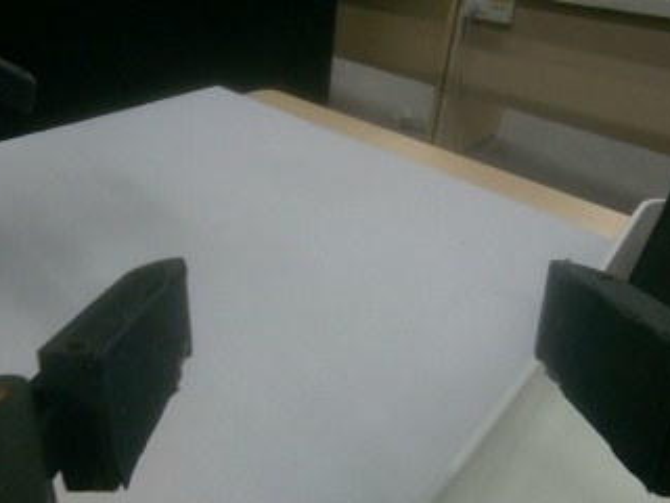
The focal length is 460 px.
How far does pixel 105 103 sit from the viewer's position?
1.08 meters

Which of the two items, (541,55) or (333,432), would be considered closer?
(333,432)

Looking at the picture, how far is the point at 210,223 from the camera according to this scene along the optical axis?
38.2 centimetres

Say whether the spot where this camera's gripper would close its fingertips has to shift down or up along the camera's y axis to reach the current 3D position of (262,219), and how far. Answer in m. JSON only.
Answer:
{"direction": "up", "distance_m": 0.034}

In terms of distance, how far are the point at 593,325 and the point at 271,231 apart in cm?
31.0

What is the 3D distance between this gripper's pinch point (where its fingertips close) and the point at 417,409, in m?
0.16

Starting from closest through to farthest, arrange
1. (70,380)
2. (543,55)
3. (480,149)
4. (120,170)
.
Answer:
(70,380) < (120,170) < (543,55) < (480,149)

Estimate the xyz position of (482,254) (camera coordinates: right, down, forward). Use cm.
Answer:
(11.7, 0.3, 36.5)

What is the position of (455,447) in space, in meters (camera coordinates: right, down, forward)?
(0.060, 0.099, 0.230)

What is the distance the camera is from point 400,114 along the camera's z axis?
240.0 cm

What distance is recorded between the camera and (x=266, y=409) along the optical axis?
0.24 metres

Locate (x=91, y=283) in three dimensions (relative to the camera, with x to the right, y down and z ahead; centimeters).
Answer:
(-17.1, 2.3, 31.3)

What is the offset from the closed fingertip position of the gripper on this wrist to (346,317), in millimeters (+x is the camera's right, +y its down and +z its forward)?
(2, 37, 187)

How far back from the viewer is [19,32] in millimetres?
883

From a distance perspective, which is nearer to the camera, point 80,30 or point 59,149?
point 59,149

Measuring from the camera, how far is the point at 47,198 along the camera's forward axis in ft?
1.31

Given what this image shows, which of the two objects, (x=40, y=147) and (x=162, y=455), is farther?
(x=40, y=147)

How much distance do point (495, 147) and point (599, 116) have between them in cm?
67.6

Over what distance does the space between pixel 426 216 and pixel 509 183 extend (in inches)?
6.36

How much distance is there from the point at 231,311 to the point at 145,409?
0.741 ft

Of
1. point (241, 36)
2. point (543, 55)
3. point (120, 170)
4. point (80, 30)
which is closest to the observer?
point (120, 170)

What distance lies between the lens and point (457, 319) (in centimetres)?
30.4

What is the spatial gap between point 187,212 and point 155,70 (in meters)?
0.94

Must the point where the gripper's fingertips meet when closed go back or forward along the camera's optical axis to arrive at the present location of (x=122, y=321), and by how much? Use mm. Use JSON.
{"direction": "back", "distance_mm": 42}

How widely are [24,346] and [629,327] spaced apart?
1.002 feet

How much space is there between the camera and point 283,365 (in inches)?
10.47

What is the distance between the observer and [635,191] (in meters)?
1.92
